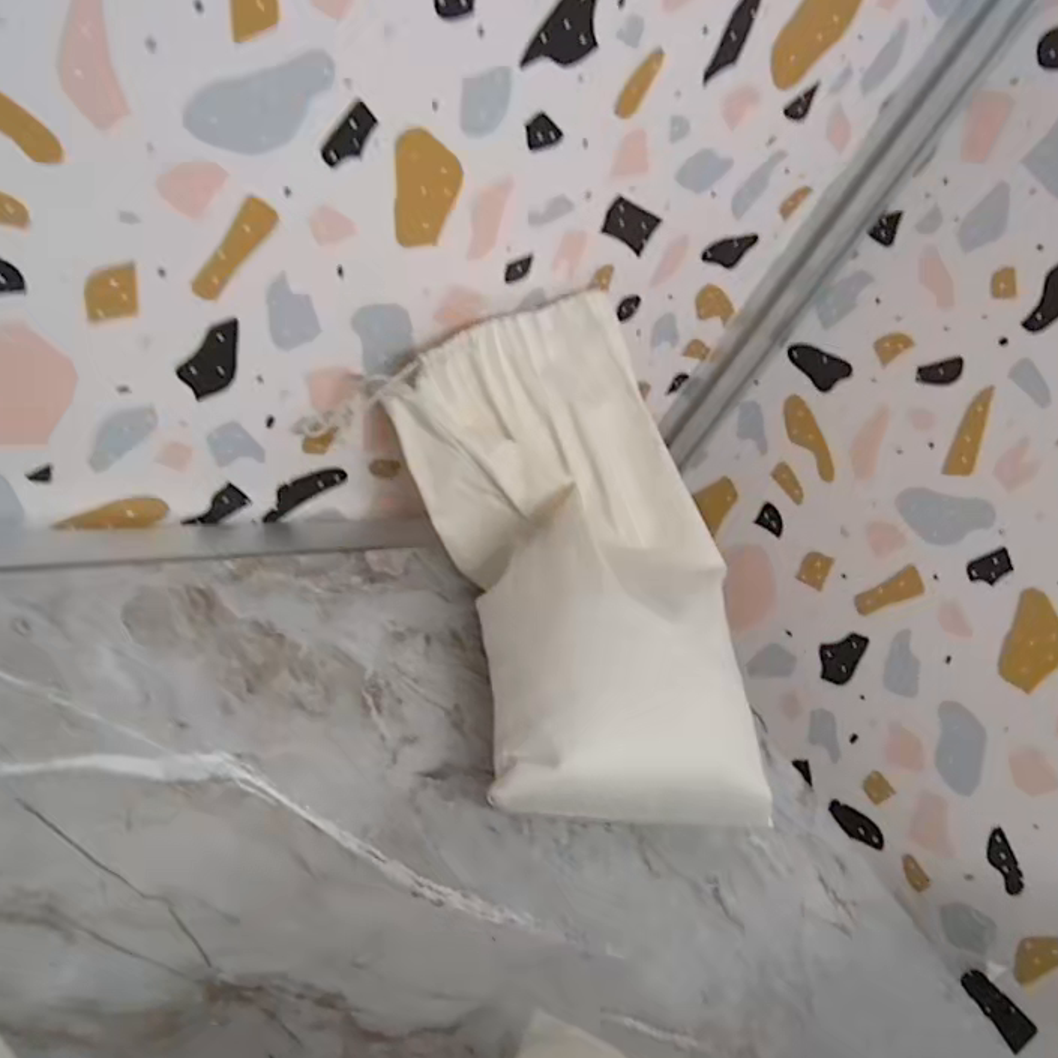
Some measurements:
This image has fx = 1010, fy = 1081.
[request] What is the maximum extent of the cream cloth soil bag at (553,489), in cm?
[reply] 27.4 cm
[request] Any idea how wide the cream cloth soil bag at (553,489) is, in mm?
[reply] 140 mm
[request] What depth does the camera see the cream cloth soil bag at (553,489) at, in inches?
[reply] 23.0 in
